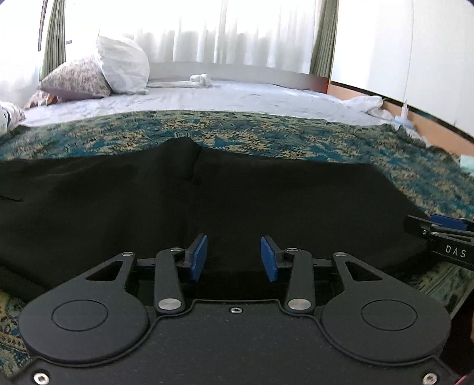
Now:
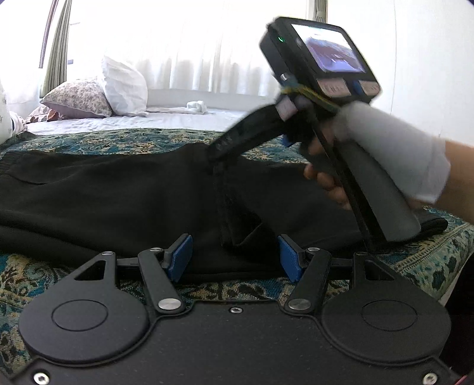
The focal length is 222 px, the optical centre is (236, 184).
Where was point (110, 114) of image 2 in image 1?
[109, 93]
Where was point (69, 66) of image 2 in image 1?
[67, 45]
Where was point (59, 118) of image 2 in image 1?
[58, 101]
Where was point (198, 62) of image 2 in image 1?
[202, 33]
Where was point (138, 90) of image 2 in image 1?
[137, 66]
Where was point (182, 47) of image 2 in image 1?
[184, 18]
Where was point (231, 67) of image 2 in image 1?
[237, 38]
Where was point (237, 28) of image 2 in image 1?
out of view
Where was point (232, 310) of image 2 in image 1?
on the gripper
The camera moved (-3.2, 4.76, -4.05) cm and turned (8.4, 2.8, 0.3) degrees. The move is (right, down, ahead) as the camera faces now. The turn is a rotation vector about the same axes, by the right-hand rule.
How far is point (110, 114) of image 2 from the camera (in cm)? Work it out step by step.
Match in image 1: (109, 93)
Lens distortion: too large to triangulate
Estimated depth ≈ 95.4 cm
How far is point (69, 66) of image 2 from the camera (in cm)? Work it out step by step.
Match in image 1: (67, 45)
Lens distortion: too large to triangulate
Estimated depth ≈ 119.9 cm
